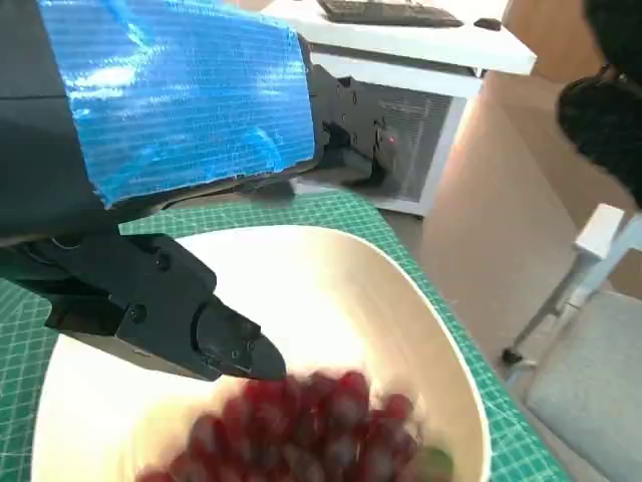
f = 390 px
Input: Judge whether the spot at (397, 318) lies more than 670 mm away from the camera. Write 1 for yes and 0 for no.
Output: 0
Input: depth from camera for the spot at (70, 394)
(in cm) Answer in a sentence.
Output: Along the camera's viewing axis, the spot at (70, 394) is 20.7 cm out.
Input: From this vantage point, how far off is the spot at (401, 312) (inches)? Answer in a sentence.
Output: The estimated depth of the spot at (401, 312) from the camera is 11.3 in.
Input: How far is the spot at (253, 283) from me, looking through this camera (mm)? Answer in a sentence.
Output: In this image, the depth of the spot at (253, 283) is roughly 318 mm.
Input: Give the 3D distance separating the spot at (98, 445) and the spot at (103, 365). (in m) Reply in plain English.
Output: Straight-line distance, the spot at (98, 445) to the spot at (103, 365): 0.044 m.
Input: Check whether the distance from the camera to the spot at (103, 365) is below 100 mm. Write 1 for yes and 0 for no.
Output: 0
